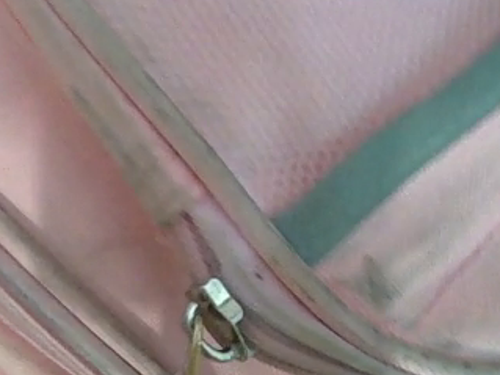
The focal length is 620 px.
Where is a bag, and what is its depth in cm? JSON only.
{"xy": [41, 101], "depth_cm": 9.3}
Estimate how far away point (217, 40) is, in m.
0.096
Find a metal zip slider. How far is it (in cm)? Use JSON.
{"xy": [215, 313], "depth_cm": 9.2}
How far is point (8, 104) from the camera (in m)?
0.093
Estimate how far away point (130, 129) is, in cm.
9.1
